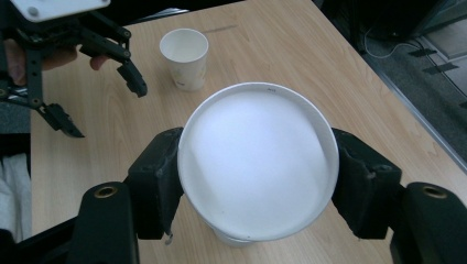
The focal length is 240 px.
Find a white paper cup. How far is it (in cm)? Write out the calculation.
Position in the image: (184, 45)
Endpoints: (183, 29), (183, 89)
Apparent span = 89 - 29 = 60 px
Real span: about 9.5 cm
Distance = focal length * real span / apparent span = 240 * 9.5 / 60 = 38.0 cm
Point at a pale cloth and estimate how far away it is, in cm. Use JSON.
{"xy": [14, 179], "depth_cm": 33.5}
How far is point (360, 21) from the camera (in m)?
1.655
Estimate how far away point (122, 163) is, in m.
0.349
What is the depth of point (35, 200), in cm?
31.8
